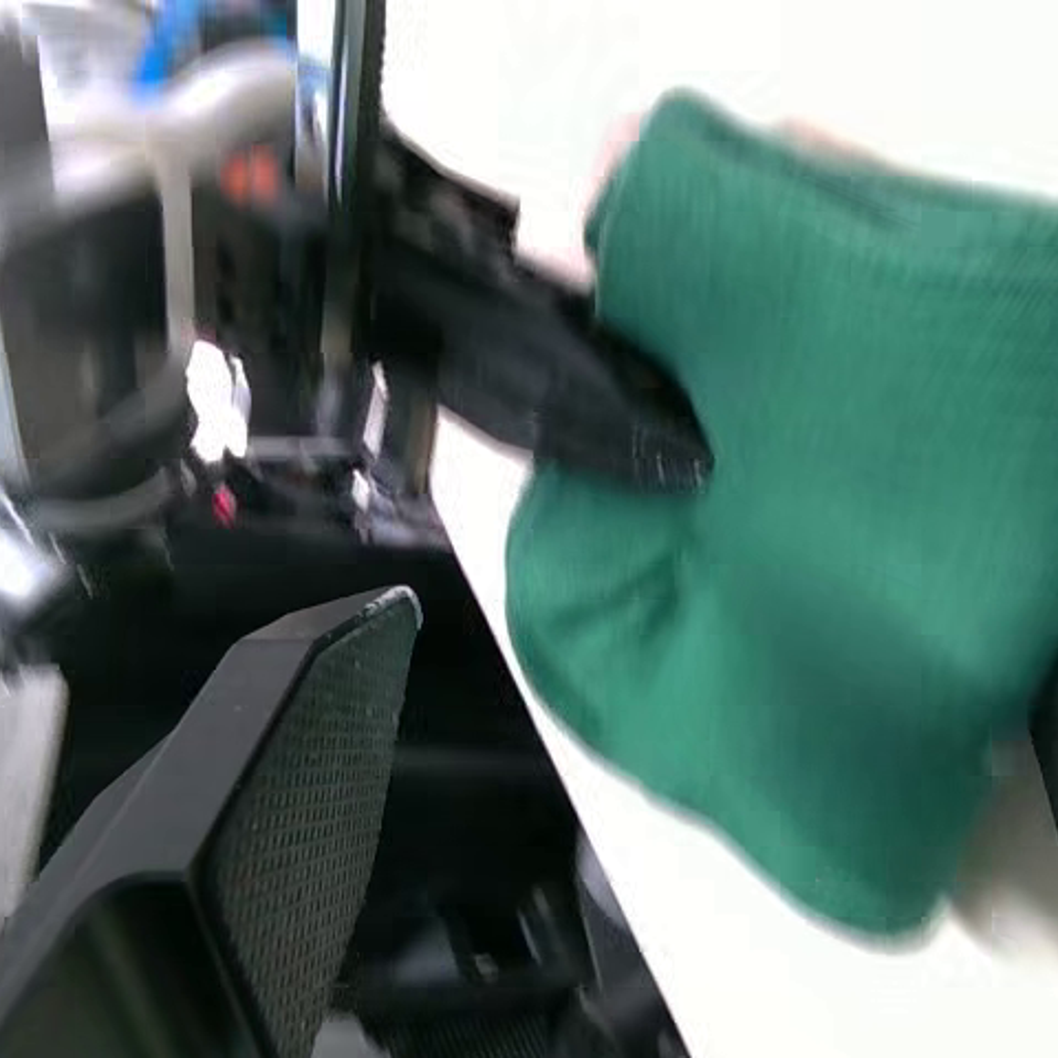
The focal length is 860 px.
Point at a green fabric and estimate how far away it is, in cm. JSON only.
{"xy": [935, 375], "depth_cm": 8.5}
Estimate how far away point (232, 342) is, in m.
0.161
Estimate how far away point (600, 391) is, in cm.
14.0
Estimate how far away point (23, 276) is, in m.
0.112
